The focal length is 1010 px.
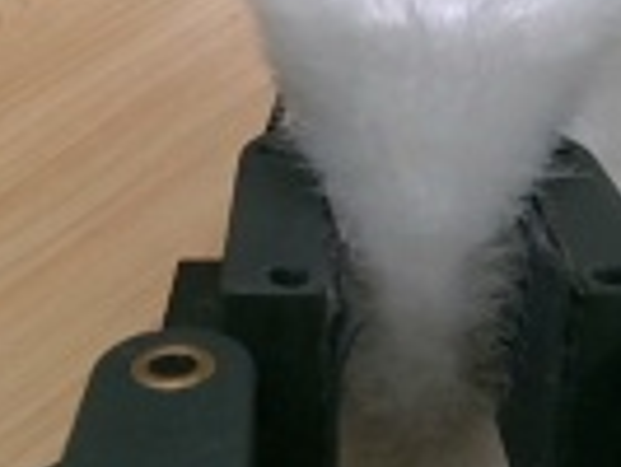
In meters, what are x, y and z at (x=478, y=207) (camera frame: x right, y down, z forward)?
(0.015, -0.002, 0.090)

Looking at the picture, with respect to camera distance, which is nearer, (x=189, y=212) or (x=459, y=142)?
(x=459, y=142)

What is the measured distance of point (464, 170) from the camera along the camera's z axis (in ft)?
0.29

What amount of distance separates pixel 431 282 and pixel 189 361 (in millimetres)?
29

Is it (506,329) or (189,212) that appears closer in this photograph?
(506,329)

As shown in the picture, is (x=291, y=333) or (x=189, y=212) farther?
(x=189, y=212)

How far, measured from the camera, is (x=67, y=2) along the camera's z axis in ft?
1.35

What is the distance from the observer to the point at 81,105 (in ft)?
1.24

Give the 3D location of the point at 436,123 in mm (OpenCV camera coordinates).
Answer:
(11, -9, 86)

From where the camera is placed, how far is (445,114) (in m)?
0.09

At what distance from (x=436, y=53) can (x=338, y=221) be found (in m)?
0.02

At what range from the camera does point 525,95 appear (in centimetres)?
8.8

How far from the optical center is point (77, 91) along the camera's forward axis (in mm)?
381

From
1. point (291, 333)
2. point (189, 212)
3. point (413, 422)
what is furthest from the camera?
point (189, 212)

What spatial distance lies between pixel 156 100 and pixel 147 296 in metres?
0.09

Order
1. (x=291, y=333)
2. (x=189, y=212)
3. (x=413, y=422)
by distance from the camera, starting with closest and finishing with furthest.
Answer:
1. (x=291, y=333)
2. (x=413, y=422)
3. (x=189, y=212)

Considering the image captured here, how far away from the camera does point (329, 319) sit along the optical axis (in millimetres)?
78

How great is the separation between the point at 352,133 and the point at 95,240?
0.866 feet

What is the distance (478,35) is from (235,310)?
0.100 ft

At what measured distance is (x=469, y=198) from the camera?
3.53 inches

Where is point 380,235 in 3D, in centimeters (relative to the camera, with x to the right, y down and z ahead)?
(0.6, 0.0, 9.1)

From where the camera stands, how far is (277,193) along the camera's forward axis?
0.09 metres

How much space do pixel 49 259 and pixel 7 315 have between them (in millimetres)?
23
